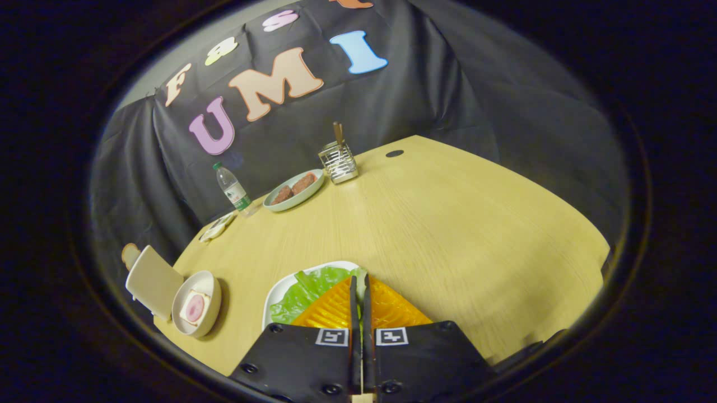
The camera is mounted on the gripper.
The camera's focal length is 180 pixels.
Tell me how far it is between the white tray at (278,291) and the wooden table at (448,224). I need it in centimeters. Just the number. 23.9
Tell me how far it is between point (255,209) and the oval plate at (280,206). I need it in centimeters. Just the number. 20.5
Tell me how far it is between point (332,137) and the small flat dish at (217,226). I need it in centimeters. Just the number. 65.3
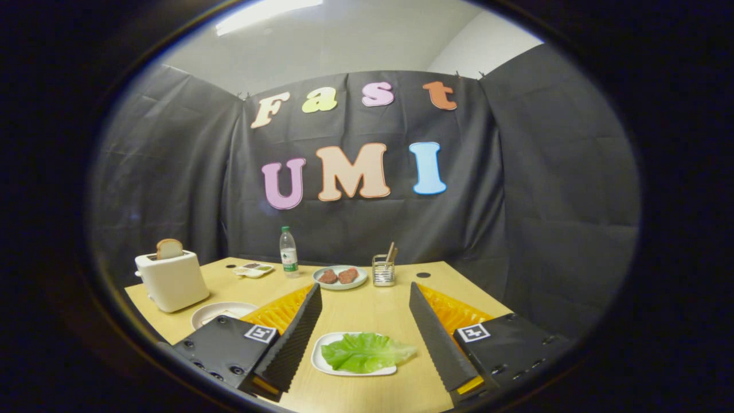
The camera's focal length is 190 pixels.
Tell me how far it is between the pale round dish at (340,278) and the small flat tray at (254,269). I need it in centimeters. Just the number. 41.9
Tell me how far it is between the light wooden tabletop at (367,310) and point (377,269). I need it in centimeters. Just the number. 20.1
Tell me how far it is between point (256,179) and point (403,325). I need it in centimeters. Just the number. 118.6
